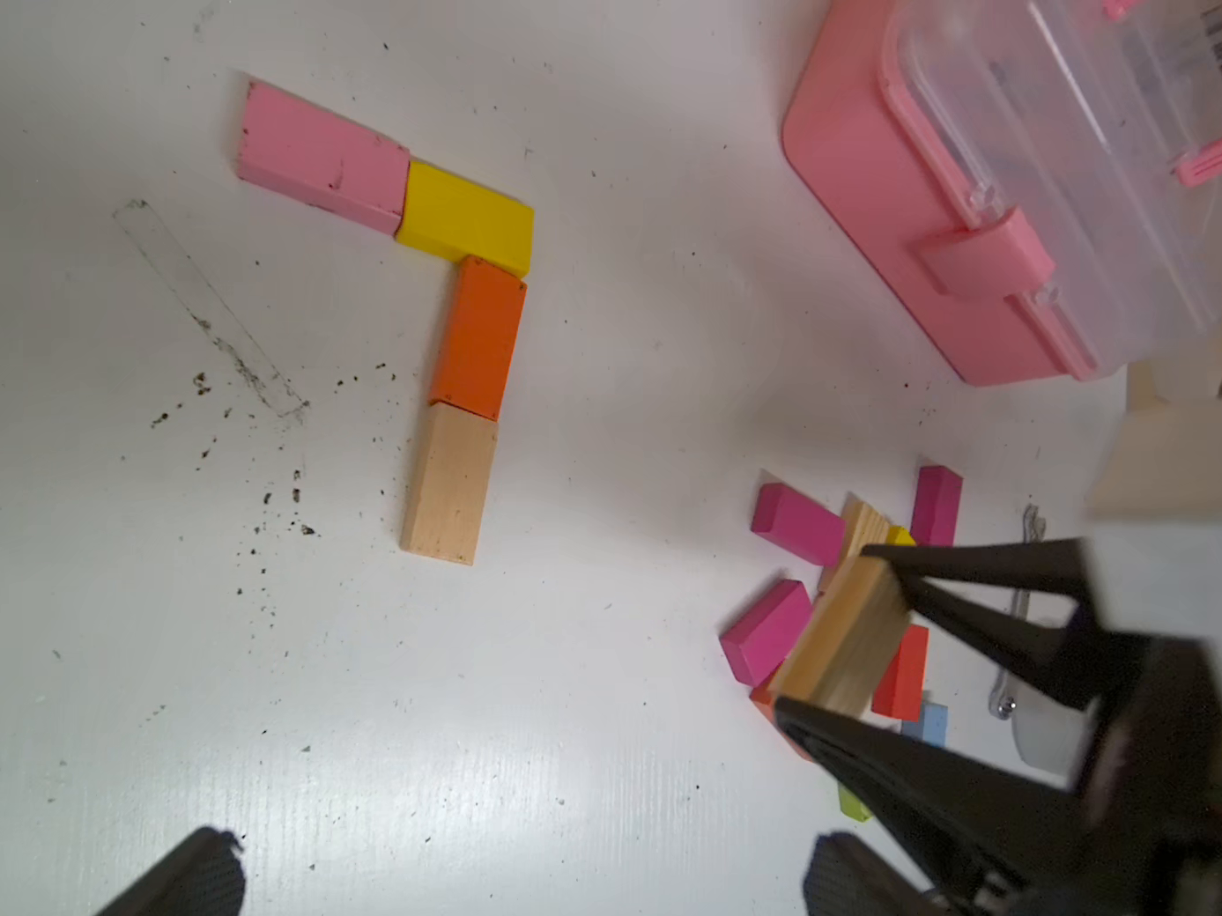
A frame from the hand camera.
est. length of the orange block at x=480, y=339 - 6.1cm
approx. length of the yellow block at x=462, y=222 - 5.5cm
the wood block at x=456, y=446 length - 5.8cm
